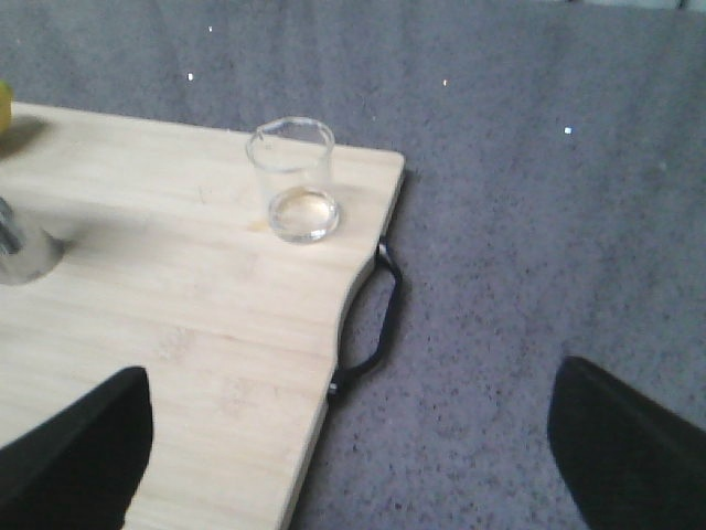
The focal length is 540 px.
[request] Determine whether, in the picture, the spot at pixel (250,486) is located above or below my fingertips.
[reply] below
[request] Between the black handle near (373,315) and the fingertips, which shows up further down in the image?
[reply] the fingertips
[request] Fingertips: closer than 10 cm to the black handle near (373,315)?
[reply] no
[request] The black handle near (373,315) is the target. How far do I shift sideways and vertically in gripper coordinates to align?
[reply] 1.1 cm right and 7.1 cm down
